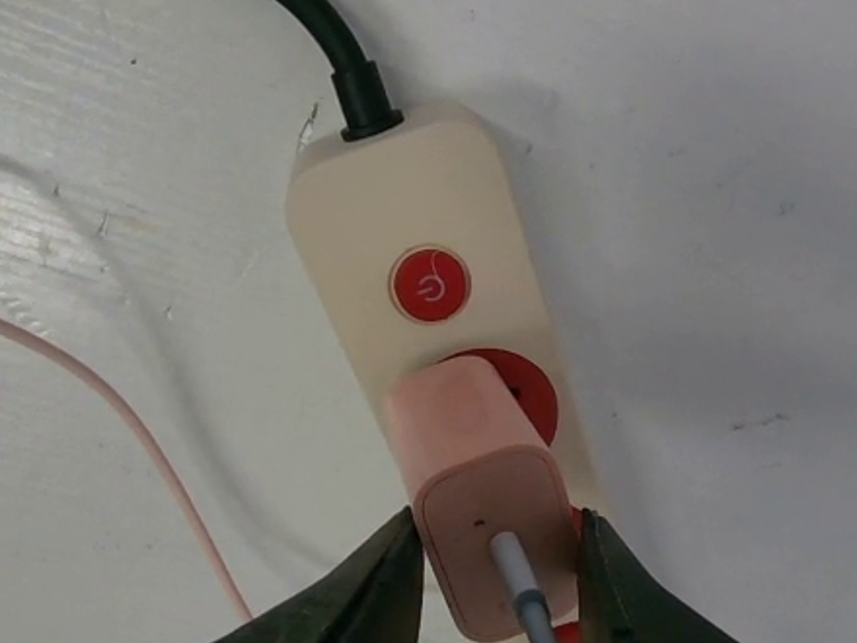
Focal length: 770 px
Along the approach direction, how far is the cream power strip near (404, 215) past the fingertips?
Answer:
5.0 centimeters.
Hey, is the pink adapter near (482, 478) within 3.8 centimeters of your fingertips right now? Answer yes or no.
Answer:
Yes.
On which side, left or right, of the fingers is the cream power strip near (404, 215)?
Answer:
Left.
